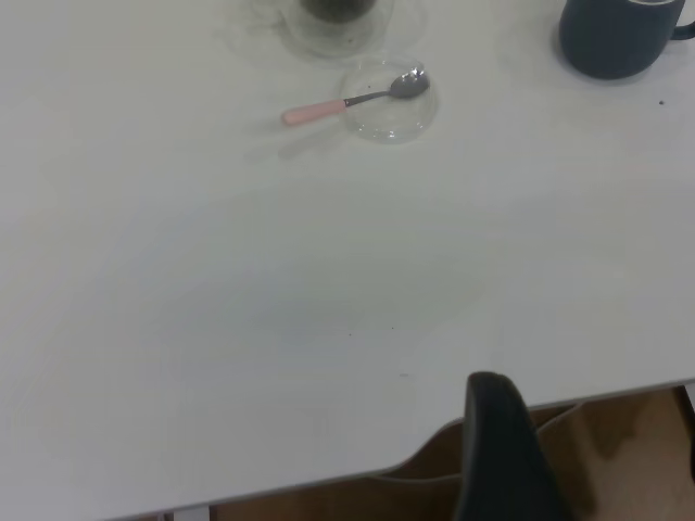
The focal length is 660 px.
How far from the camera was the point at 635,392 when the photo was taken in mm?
475

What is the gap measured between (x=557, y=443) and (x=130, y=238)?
1006 millimetres

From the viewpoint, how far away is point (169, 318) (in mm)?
483

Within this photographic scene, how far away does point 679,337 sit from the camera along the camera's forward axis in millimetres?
491

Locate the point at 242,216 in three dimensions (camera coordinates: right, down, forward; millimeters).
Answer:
(-88, -41, 523)

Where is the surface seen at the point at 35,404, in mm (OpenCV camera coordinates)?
(-216, 92, 453)

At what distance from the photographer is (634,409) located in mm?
1306

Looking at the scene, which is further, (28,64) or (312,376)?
(28,64)

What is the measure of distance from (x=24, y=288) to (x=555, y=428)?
1.052 m

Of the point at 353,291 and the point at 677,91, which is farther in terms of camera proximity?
the point at 677,91

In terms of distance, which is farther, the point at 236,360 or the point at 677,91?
the point at 677,91

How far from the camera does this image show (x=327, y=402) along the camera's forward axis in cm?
46.1

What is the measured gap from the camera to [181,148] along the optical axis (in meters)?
0.549

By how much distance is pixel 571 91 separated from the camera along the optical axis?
0.584 m

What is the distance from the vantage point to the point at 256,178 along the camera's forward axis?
1.769 ft

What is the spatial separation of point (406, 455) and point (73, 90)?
408mm

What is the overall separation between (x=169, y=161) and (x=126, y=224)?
0.213ft

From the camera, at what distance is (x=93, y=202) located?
0.523m

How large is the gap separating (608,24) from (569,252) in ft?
0.619

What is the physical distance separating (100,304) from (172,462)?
0.129 metres

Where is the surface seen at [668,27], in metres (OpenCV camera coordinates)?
(0.259, -0.200, 0.555)
